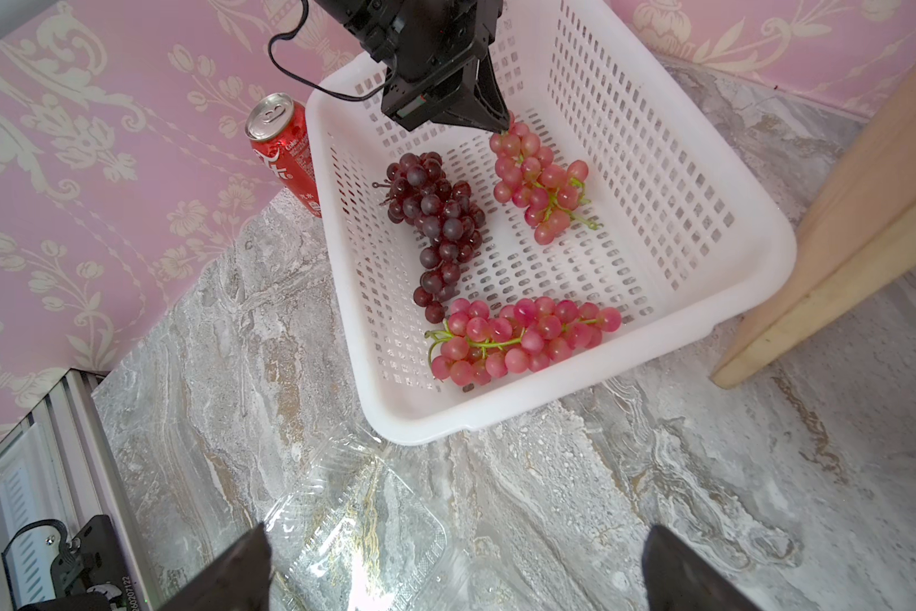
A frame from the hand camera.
My fingers reach the empty container at (365, 558) once I move 71 millimeters left, 209 millimeters down and 141 millimeters forward.
To reach the red cola can at (283, 152), the hand has to go left.
To bring the jaws onto the red cola can at (283, 152) vertically in the wrist view, the gripper should travel 69 millimeters up.
